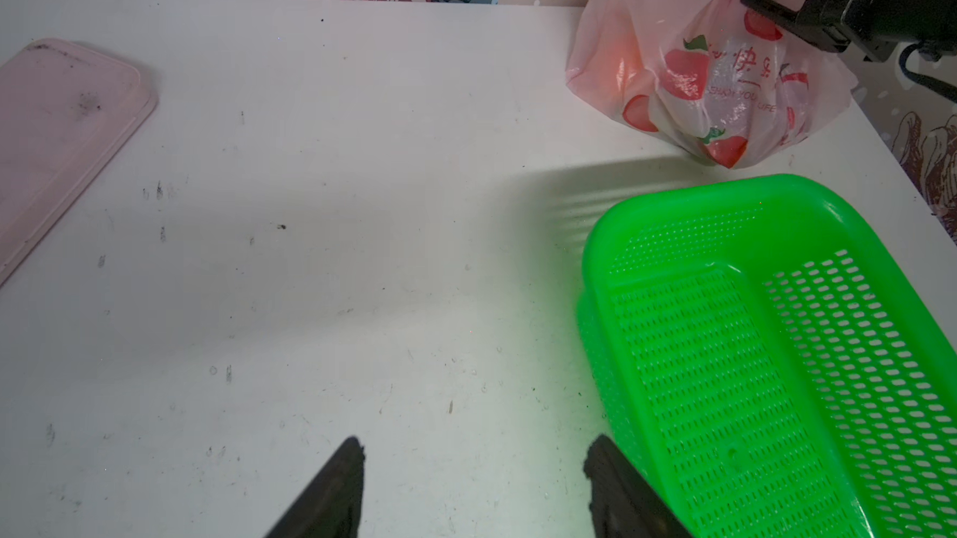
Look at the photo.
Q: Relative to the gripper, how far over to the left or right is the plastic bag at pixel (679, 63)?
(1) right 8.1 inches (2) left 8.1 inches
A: 1
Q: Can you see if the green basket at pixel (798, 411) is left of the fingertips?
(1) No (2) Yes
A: 1
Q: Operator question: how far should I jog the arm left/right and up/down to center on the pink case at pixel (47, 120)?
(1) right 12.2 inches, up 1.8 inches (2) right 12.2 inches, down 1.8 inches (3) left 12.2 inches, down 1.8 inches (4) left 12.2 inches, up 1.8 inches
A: 4
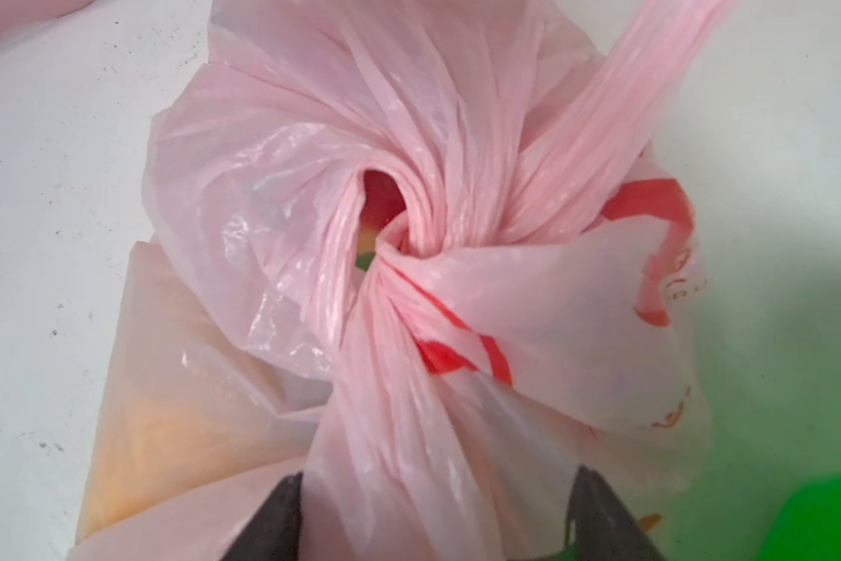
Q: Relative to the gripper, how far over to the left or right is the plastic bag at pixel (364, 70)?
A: Left 0.6 inches.
